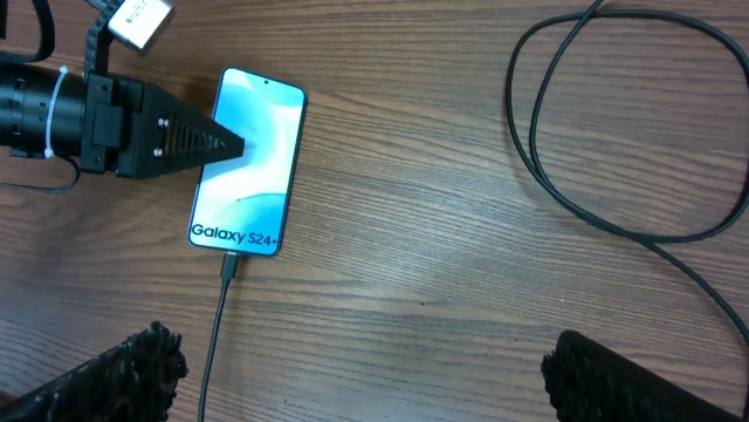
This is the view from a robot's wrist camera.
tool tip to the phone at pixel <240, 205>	26.4 cm
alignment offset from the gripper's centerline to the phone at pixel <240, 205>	11.5 cm to the left / 6.3 cm down
